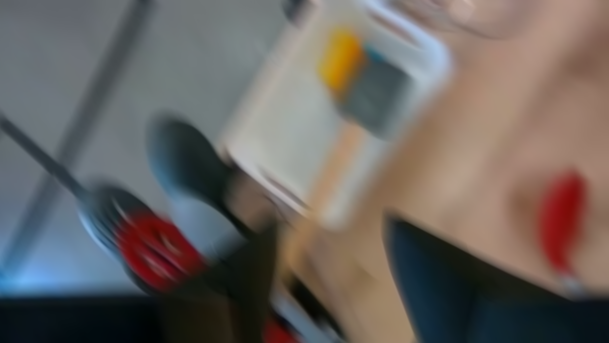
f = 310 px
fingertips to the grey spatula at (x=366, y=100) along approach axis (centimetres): 24.4
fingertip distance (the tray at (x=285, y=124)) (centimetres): 28.4
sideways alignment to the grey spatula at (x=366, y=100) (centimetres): right: 5.4
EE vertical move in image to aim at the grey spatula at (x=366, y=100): up
